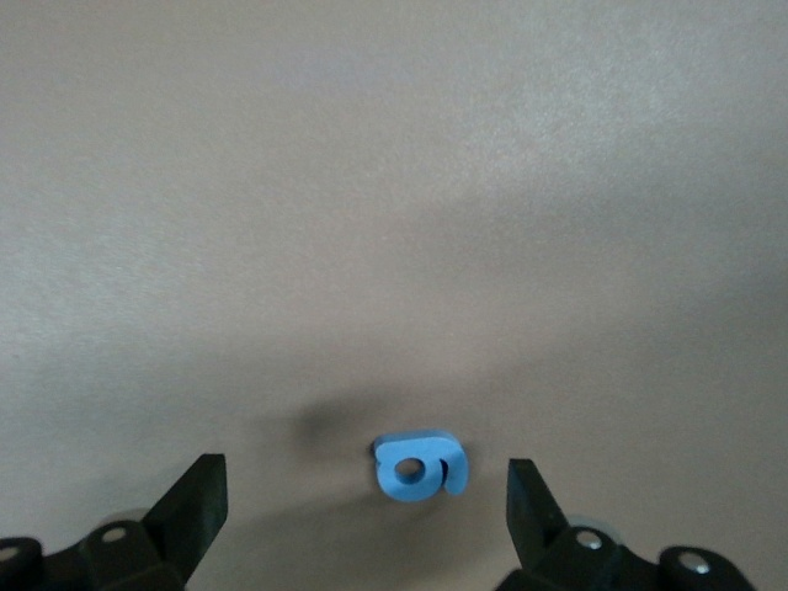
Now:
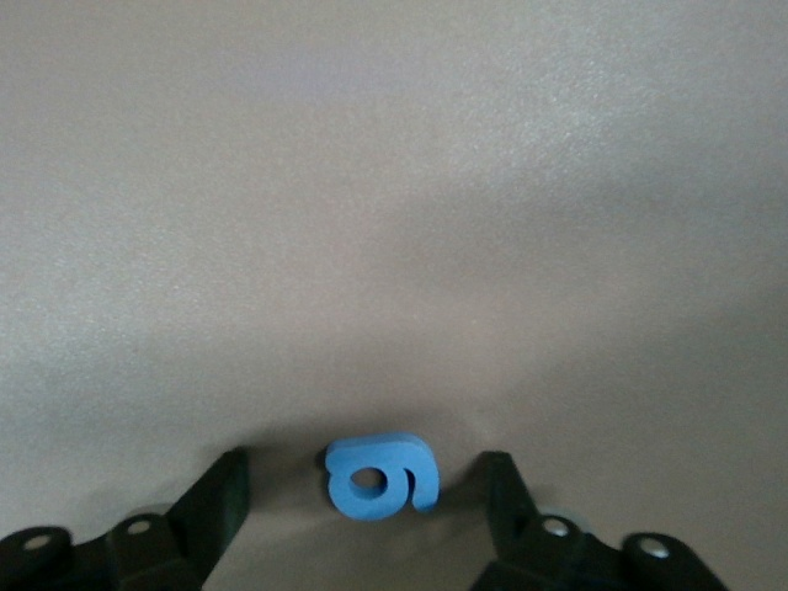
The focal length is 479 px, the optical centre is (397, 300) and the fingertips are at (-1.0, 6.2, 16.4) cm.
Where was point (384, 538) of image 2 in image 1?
[420, 516]
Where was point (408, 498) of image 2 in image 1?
[442, 482]
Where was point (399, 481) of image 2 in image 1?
[435, 469]
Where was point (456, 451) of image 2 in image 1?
[478, 436]
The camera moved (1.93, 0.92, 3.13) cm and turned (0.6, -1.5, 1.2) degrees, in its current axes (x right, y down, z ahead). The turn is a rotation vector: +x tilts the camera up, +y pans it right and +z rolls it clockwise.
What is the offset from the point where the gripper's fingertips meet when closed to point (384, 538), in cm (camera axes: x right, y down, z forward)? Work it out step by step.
Match in image 1: (420, 516)
Lens distortion: small
With the camera's turn undone = (420, 516) rotated by (-0.6, 1.5, -1.2) degrees = (437, 522)
Parallax in x = 437 − 384 = 53 px
Pixels from centre = 437 − 397 = 40 px
Depth = (focal length × move right − pixels from centre × move ahead) / parallax = (479 × 1.93 − 40 × 3.13) / 53 = (924.47 − 125.2) / 53 = 799.27 / 53 = 15.1 cm
Right of the camera = (x − centre x) × depth / focal length = (384 − 397) × 15.1 / 479 = -0.4 cm
Down from the camera = (y − centre y) × depth / focal length = (538 − 300) × 15.1 / 479 = 7.5 cm
From the fingertips = (right, down, depth) − fingertips = (-0.4, 7.5, 15.1) − (-1.0, 6.2, 16.4) = (0.6, 1.3, -1.3) cm
Would the fingertips close on that exact spot? maybe
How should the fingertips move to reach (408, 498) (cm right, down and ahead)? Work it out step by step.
Match in image 1: (442, 482)
Lens distortion: small
With the camera's turn undone = (442, 482) rotated by (-0.6, 1.5, -1.2) degrees = (459, 487)
Parallax in x = 459 − 408 = 51 px
Pixels from centre = 459 − 397 = 62 px
Depth = (focal length × move right − pixels from centre × move ahead) / parallax = (479 × 1.93 − 62 × 3.13) / 51 = (924.47 − 194.06) / 51 = 730.41 / 51 = 14.3 cm
Right of the camera = (x − centre x) × depth / focal length = (408 − 397) × 14.3 / 479 = 0.3 cm
Down from the camera = (y − centre y) × depth / focal length = (498 − 300) × 14.3 / 479 = 5.9 cm
From the fingertips = (right, down, depth) − fingertips = (0.3, 5.9, 14.3) − (-1.0, 6.2, 16.4) = (1.3, -0.3, -2.1) cm
Would the fingertips close on that exact spot? yes
